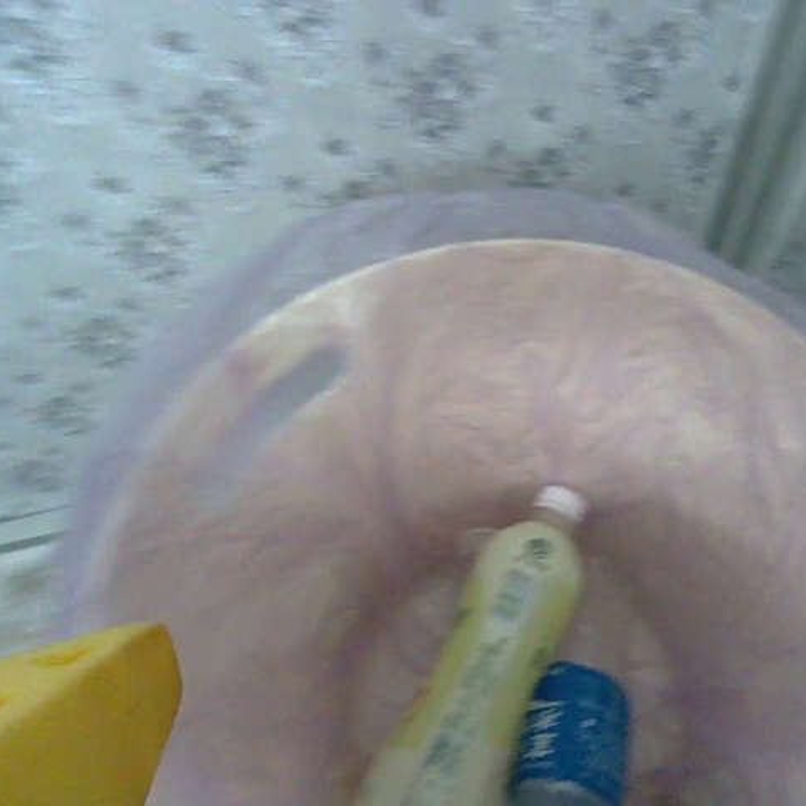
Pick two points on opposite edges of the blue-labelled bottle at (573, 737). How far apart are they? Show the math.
True size ≈ 5.8 cm
Endpoints: (523, 731), (628, 744)
Apparent size = √((628 - 523)² + (744 - 731)²) = 106 px
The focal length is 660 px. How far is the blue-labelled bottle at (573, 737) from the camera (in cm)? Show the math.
Distance from the camera = focal length × true size / apparent size = 660 × 5.8 / 106 = 36.1 cm
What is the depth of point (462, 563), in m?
0.47
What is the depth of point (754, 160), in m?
0.41
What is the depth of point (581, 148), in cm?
39.0
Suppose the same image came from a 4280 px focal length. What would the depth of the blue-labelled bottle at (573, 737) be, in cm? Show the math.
Distance from the camera = focal length × true size / apparent size = 4280 × 5.8 / 106 = 234.2 cm
